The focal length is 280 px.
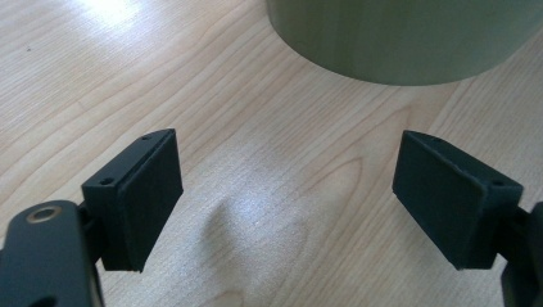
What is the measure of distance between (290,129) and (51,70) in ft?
0.512

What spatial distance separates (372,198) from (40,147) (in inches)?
6.64

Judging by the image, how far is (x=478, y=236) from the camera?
0.068m

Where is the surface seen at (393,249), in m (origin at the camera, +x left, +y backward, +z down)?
(-0.048, -0.108, 0.038)

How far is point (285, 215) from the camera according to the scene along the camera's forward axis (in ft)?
0.387

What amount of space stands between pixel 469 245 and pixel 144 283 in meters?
0.111

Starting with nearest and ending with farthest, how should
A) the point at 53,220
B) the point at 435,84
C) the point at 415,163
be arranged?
1. the point at 53,220
2. the point at 415,163
3. the point at 435,84

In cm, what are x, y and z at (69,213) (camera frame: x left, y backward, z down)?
(4.8, -6.5, 1.4)

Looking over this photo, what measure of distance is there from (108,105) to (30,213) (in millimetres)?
104

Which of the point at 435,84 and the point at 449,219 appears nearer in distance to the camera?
the point at 449,219

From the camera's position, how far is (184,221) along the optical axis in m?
0.120

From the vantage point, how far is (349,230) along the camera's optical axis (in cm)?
11.3

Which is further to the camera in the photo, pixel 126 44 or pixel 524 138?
pixel 126 44

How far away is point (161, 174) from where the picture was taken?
0.085m

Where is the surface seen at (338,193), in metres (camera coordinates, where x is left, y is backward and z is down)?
(-0.029, -0.121, 0.017)

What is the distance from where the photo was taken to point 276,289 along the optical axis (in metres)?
0.105

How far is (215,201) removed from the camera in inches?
4.86

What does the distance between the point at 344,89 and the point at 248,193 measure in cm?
7.5

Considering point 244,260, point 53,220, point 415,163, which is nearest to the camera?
point 53,220

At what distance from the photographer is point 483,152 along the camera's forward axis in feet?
0.408

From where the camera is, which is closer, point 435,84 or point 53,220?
point 53,220

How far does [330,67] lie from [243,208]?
0.294 ft

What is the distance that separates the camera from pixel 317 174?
0.126 meters
